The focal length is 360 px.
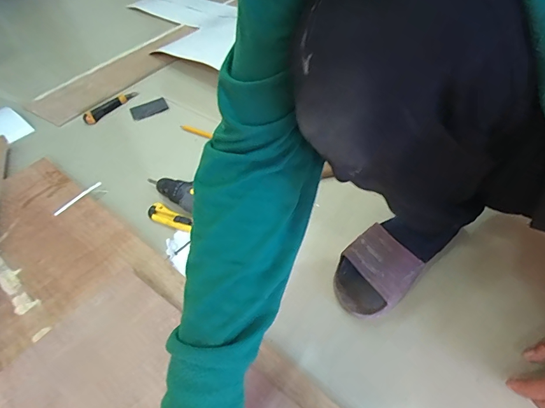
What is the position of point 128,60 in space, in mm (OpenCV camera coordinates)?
(-427, -426, 1071)

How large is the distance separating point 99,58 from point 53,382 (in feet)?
8.56

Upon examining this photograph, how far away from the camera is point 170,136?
1010 millimetres

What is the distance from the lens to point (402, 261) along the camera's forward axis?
1.558ft

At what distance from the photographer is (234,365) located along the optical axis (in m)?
0.31

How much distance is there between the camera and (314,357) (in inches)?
17.81

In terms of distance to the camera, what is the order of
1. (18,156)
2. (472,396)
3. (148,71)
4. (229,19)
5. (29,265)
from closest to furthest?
(472,396) < (29,265) < (18,156) < (148,71) < (229,19)

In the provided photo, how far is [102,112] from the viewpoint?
3.047 ft

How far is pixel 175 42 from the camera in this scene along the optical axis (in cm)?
117.6

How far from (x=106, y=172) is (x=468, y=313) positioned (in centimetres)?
82.8

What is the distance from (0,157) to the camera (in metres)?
0.77

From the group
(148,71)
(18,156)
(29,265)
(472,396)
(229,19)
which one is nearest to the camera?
(472,396)

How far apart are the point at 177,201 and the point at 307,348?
338 millimetres

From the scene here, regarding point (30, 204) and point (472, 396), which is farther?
point (30, 204)

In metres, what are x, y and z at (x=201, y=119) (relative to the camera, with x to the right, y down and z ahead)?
(-0.210, -0.249, 1.061)

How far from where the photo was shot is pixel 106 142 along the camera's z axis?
885mm

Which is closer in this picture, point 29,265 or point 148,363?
point 148,363

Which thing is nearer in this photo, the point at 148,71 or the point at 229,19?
the point at 148,71

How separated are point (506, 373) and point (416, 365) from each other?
103mm

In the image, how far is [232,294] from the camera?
31.0 centimetres

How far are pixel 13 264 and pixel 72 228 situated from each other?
0.10m

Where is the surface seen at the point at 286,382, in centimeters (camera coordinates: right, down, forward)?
(1.7, 21.1, 41.9)

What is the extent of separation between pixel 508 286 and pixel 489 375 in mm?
126
